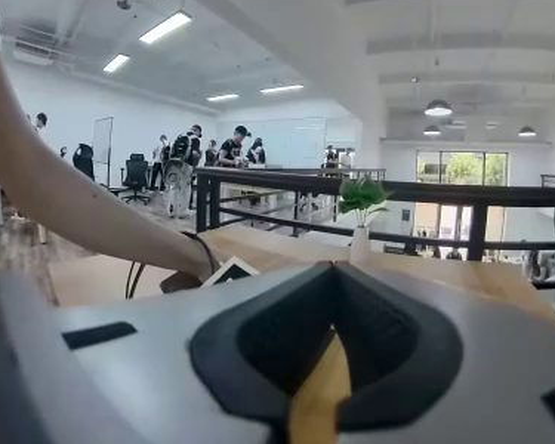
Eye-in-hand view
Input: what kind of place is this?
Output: a big, bright indoor workspace
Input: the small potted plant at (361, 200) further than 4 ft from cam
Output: No.
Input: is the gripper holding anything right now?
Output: no, there's nothing held between its dark fingers.
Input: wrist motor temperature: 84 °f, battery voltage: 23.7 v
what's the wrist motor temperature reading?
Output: the wrist motor is at 84 °f.
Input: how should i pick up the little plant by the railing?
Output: hold it by the pot, not the leaves
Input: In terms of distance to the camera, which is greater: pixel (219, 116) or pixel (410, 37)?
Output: Pixel (219, 116).
